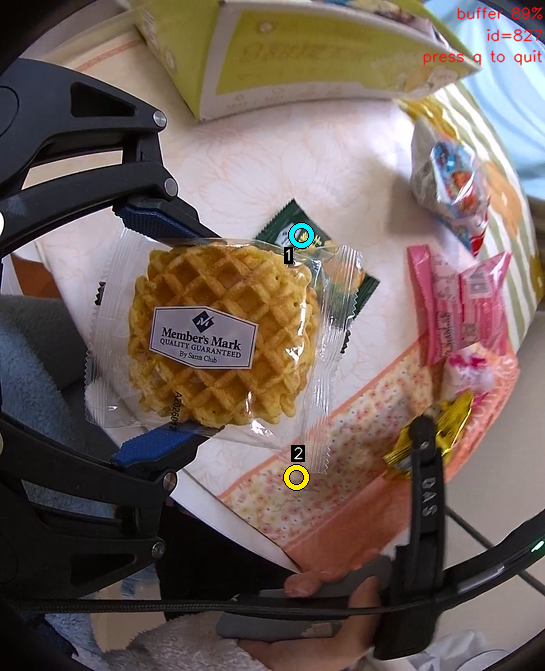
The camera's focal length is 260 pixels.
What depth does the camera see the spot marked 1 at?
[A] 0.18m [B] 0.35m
A
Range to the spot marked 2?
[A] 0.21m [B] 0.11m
A
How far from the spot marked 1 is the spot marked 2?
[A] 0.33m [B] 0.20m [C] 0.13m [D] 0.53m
B
